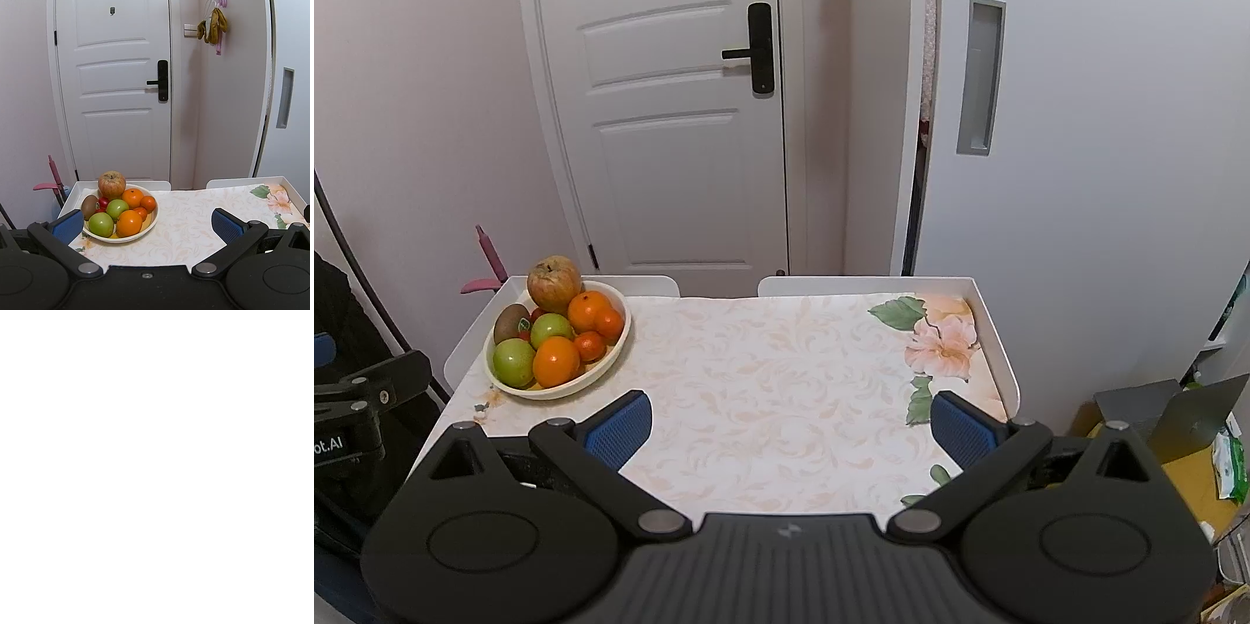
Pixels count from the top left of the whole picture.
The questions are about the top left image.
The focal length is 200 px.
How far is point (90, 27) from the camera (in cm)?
102.4
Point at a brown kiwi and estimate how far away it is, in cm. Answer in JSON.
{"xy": [89, 207], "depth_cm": 44.5}
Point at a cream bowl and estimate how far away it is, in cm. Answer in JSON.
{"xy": [150, 225], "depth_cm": 41.0}
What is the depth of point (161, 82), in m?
1.196
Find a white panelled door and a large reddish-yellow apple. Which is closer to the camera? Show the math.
White panelled door: at (112, 87), depth ≈ 123.0 cm
Large reddish-yellow apple: at (111, 184), depth ≈ 46.9 cm
Depths: 46.9 < 123.0
Closer: large reddish-yellow apple
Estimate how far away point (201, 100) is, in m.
1.228
